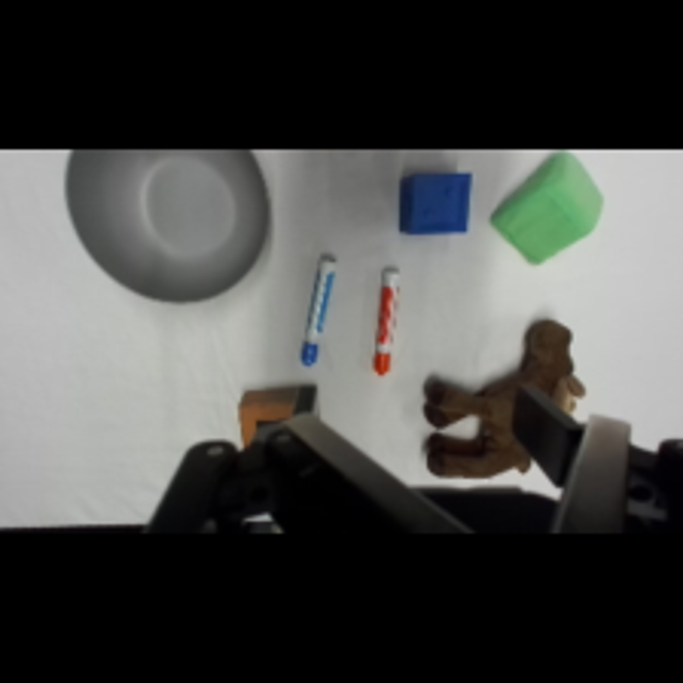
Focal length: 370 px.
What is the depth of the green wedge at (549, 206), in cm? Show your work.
True size: about 8.4 cm
Opposite edges: (525, 182), (581, 238)
Size in pixels = sqrt((581 - 525)^2 + (238 - 182)^2) = 79 px
Distance = focal length * true size / size in pixels = 370 * 8.4 / 79 = 39.3 cm
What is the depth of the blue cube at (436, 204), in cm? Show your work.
True size: about 5.4 cm
Opposite edges: (436, 175), (436, 233)
Size in pixels = 233 - 175 = 58 px
Distance = focal length * true size / size in pixels = 370 * 5.4 / 58 = 34.4 cm
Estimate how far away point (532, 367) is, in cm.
45.7
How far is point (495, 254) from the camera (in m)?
0.43
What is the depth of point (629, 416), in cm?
50.9
